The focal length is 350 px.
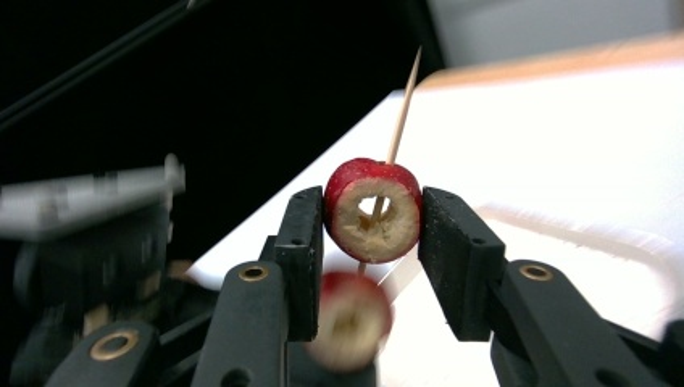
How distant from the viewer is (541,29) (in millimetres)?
1371

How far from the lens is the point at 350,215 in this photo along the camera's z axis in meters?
0.088

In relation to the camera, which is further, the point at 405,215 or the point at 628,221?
the point at 628,221

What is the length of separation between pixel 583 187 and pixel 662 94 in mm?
115

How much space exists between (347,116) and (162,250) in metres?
1.337

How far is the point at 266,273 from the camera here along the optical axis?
0.065m

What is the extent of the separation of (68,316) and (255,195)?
122.9 centimetres

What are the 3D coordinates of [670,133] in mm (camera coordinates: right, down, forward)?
(232, -42, 246)

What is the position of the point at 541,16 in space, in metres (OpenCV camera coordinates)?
(0.772, -0.681, 1.344)

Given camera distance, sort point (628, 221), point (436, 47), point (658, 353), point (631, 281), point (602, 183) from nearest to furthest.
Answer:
1. point (658, 353)
2. point (631, 281)
3. point (628, 221)
4. point (602, 183)
5. point (436, 47)

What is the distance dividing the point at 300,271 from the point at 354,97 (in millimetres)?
1434

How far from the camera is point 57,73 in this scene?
0.976m

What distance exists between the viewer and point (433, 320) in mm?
229

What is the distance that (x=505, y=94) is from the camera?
41.2cm

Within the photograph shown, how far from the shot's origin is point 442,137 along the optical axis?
1.366 feet

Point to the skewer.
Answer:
[405,105]

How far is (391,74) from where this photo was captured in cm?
149.2

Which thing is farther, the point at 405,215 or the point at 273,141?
the point at 273,141
